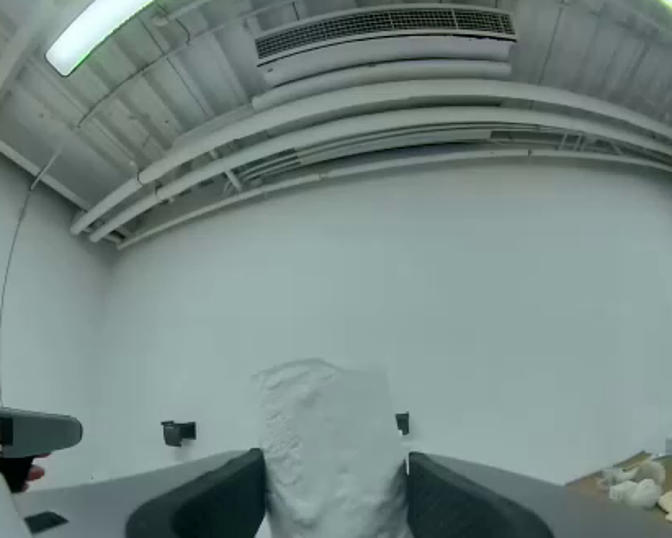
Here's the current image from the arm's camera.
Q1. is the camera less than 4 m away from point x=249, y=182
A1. yes

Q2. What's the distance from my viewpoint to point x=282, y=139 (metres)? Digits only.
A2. 1.36

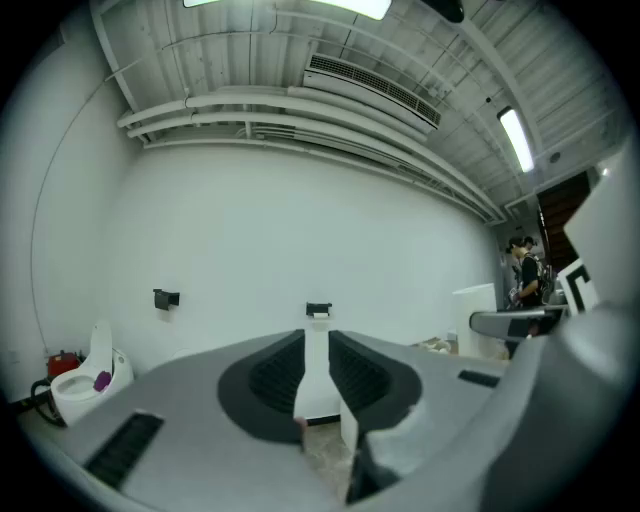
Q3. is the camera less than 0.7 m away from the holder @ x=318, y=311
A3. no

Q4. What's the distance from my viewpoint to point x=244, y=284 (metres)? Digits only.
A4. 1.02

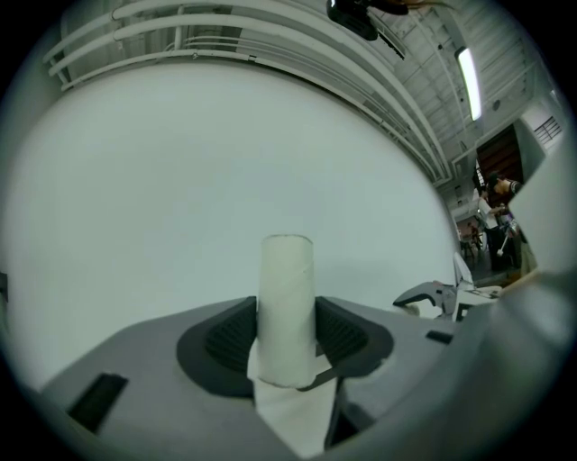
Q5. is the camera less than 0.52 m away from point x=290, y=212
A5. yes

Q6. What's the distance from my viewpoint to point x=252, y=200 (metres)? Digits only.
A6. 0.26

